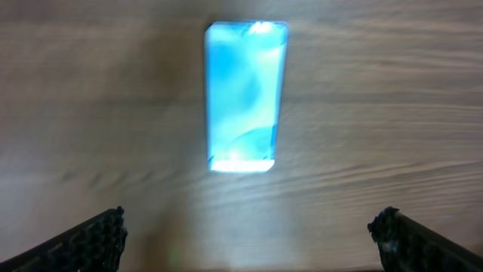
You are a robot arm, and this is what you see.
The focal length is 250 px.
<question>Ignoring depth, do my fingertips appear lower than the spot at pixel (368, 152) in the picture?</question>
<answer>yep</answer>
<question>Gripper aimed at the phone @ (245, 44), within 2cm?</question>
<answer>nope</answer>
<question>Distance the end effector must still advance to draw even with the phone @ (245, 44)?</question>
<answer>around 7in</answer>
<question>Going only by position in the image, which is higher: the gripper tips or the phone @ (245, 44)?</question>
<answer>the phone @ (245, 44)</answer>
